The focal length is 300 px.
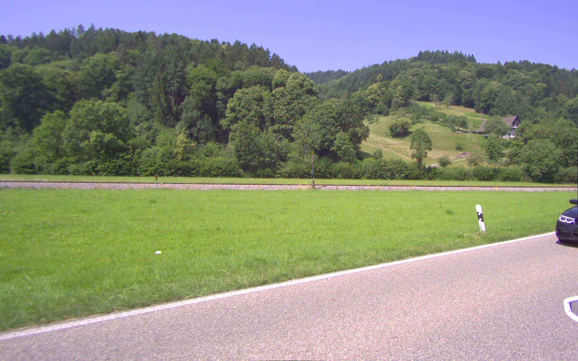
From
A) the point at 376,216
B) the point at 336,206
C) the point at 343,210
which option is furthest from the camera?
the point at 336,206

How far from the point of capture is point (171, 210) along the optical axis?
1687 centimetres

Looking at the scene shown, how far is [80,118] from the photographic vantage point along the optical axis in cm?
6569

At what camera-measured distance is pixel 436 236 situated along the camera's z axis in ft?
28.1

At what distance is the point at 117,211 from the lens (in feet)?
51.8

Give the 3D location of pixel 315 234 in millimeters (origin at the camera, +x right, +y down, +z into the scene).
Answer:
(879, 1804, 10700)

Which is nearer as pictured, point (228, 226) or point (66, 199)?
point (228, 226)

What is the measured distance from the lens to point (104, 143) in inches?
2601

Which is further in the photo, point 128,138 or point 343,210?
point 128,138

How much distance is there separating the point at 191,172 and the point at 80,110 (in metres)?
26.4

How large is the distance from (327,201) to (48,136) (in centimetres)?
7402

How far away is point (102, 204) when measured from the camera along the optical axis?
1844 cm

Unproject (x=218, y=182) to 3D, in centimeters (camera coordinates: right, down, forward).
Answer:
(-1026, -1, 4193)

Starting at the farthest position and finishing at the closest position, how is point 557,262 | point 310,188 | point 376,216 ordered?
point 310,188 → point 376,216 → point 557,262

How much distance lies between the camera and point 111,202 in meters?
20.0

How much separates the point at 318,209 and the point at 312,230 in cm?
686

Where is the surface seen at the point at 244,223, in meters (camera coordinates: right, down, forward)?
(-2.06, 1.73, 13.06)

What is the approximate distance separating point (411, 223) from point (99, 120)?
73.4 meters

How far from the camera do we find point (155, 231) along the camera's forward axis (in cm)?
1094

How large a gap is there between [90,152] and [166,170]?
19.0 metres

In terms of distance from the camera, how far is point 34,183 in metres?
37.9

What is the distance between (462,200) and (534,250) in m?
22.2

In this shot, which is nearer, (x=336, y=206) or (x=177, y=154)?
(x=336, y=206)
